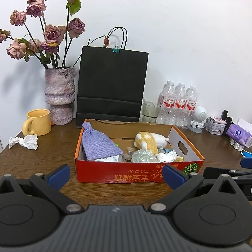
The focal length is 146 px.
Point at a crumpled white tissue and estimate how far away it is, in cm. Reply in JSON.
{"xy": [24, 141], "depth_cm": 41.9}
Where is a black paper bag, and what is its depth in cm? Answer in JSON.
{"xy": [111, 87], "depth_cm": 53.4}
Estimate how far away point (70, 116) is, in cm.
61.4
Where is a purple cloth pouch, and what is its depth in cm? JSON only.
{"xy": [98, 144], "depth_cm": 36.3}
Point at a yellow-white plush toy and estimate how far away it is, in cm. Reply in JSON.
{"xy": [148, 142], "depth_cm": 42.2}
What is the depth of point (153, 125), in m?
0.52
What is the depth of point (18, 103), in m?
0.64
